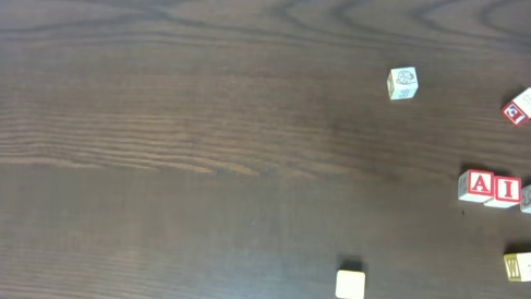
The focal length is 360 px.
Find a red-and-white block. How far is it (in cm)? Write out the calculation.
Position in the image: (506, 199)
Opposite edges: (502, 208), (505, 177)
Size in pixels = sqrt((505 - 502)**2 + (208 - 177)**2) = 31 px
Physical size ~ 3.6 cm
Distance = focal length * physical size / size in pixels = 360 * 3.6 / 31 = 41.8 cm
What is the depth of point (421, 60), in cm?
48.3
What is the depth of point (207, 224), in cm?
45.2
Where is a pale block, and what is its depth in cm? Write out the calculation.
Position in the image: (350, 277)
Opposite edges: (336, 283), (364, 286)
Size in pixels = sqrt((364 - 336)**2 + (286 - 283)**2) = 28 px
Physical size ~ 3.1 cm
Distance = focal length * physical size / size in pixels = 360 * 3.1 / 28 = 39.9 cm
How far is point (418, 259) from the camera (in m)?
0.423
